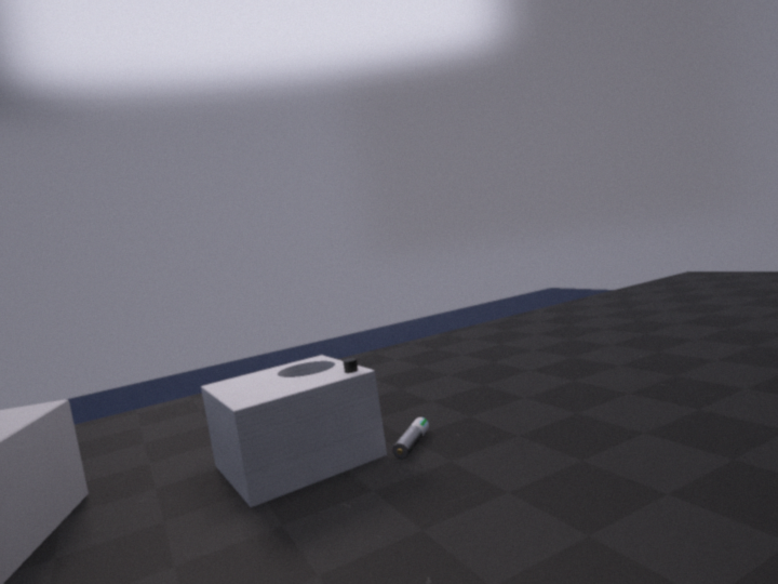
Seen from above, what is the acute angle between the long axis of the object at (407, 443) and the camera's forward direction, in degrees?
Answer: 22
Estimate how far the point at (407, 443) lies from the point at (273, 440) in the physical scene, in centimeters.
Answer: 8.3
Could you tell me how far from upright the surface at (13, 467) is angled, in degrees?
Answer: 0
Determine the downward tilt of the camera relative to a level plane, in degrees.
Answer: 6
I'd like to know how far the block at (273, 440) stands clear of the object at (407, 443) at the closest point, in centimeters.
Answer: 0.7
